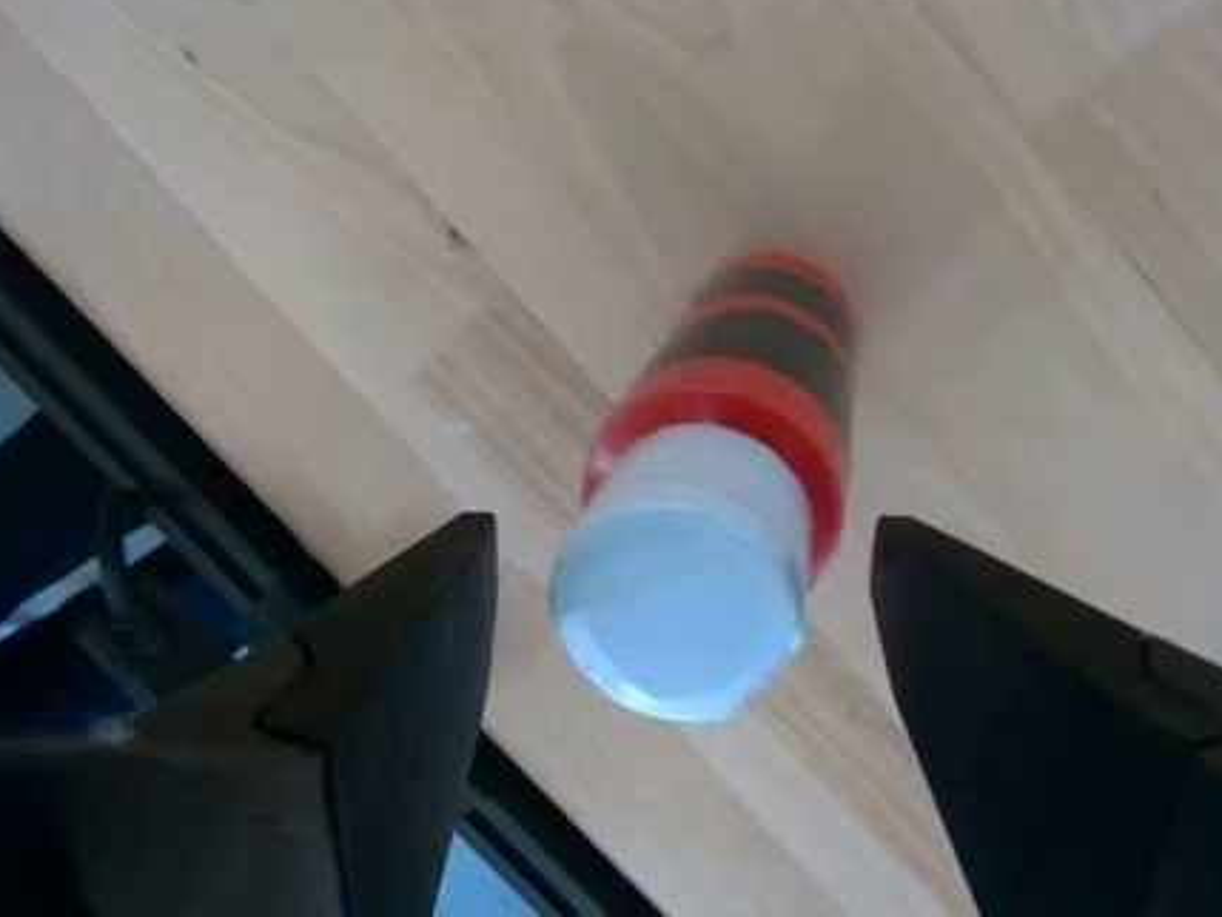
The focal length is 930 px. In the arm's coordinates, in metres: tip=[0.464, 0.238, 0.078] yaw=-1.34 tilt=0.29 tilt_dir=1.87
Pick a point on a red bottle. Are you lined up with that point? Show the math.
Red bottle: at (719, 474)
Going straight down, the gripper lands at: (697, 554)
Error right in the image ≈ 0.003 m
Error up in the image ≈ 0.015 m
Image right, in the arm's axes = (cos(yaw), sin(yaw)) = (cos(-1.34), sin(-1.34)) = (0.229, -0.973)
Image up, in the arm's axes = (-sin(yaw), cos(yaw)) = (0.973, 0.229)
Move = error right · image right + error up · image up = 0.003 · (0.229, -0.973) + 0.015 · (0.973, 0.229) = (0.015, 0.001) m
Goal = tip + move = (0.464, 0.238) + (0.015, 0.001) = (0.479, 0.239) m
Length of the move = √(0.015² + 0.001²) = 0.015 m
Lined up (within 0.02 m)? 0.015 < 0.02, so yes
